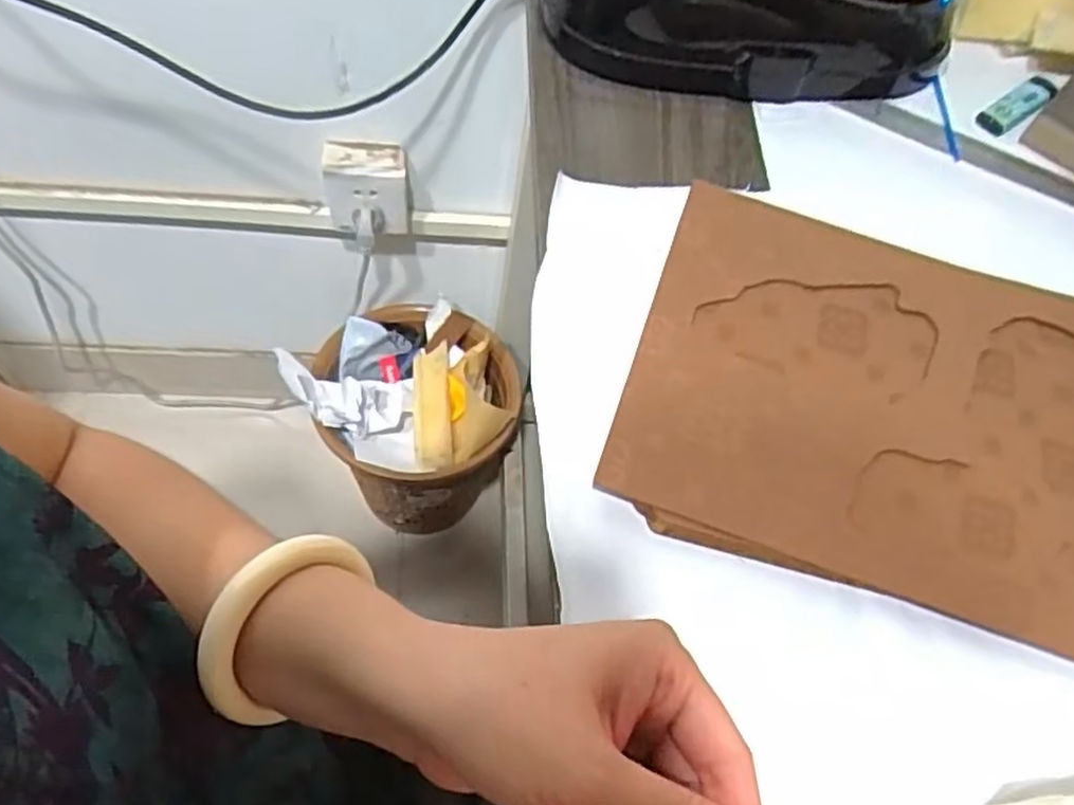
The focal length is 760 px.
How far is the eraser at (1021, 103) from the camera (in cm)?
57.0
